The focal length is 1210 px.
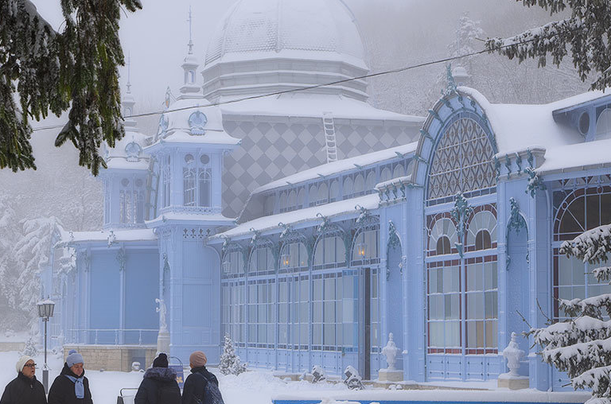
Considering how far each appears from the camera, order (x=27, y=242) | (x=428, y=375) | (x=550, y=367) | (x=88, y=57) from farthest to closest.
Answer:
(x=27, y=242) > (x=428, y=375) > (x=550, y=367) > (x=88, y=57)

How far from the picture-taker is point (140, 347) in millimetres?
36774

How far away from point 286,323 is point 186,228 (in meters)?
5.76

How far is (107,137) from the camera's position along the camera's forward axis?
186 inches

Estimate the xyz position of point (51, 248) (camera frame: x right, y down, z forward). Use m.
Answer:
(-9.52, 1.74, 44.94)

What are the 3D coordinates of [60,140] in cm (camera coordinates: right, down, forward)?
(-96, -24, 470)

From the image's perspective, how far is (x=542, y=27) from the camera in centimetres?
1536

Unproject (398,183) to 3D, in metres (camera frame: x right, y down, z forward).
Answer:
(1.78, -0.36, 23.49)

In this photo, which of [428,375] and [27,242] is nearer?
[428,375]

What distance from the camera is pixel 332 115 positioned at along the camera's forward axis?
38.4 m

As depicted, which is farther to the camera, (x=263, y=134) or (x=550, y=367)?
(x=263, y=134)

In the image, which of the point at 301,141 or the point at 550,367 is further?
the point at 301,141

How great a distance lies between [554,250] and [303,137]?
20.0 m

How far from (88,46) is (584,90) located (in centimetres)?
5424

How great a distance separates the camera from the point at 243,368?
101 feet

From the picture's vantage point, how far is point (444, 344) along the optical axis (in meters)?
21.7

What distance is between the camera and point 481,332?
20.5m

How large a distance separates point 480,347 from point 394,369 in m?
2.81

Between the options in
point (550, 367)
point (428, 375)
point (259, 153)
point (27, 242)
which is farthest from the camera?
point (27, 242)

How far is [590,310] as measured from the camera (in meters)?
14.9

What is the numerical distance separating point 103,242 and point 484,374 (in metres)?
19.6

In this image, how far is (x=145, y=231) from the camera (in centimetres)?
3713

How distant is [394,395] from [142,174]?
943 inches
